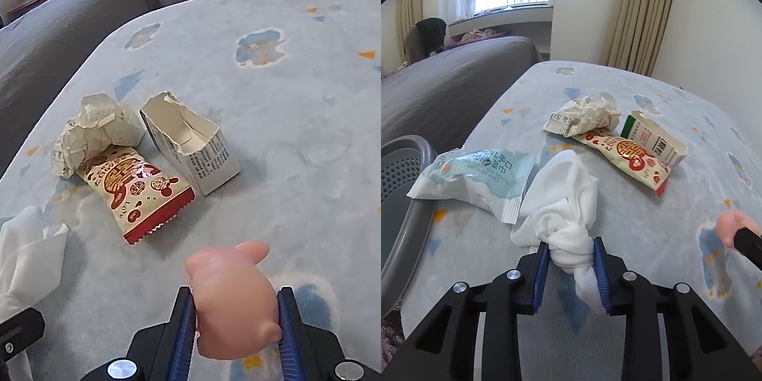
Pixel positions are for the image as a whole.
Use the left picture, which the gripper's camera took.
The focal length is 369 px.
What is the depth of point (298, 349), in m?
0.085
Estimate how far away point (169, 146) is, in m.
0.232
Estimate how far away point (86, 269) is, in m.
0.220
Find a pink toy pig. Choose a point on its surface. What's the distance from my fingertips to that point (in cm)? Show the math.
Where the fingertips would meet: pixel (237, 318), depth ≈ 12.9 cm
Pink toy pig: pixel (232, 305), depth ≈ 10.4 cm
Ahead = object depth - fingertip depth = 10.4 - 12.9 = -2.5 cm
Right of the fingertips ≈ -0.2 cm
Down from the fingertips ≈ -1.1 cm
Straight-line distance = √(ahead² + right² + down²) = √((-2.5)² + (-0.2)² + (-1.1)²) = 2.7 cm
